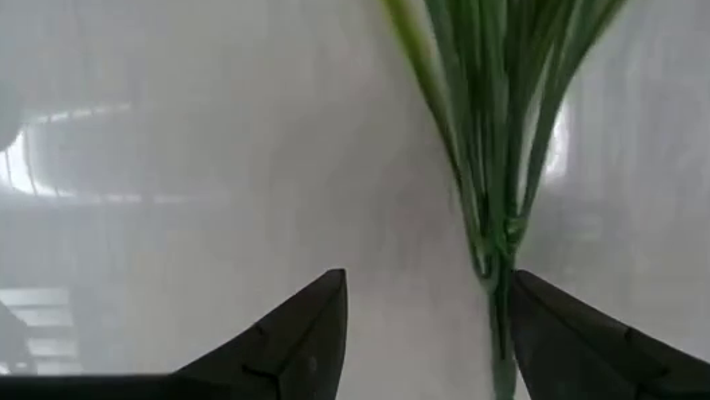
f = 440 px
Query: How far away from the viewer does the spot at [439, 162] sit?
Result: 13.5 cm from the camera.
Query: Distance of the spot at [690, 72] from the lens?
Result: Roughly 11.8 cm from the viewpoint.
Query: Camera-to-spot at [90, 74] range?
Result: 15.6 cm, roughly.
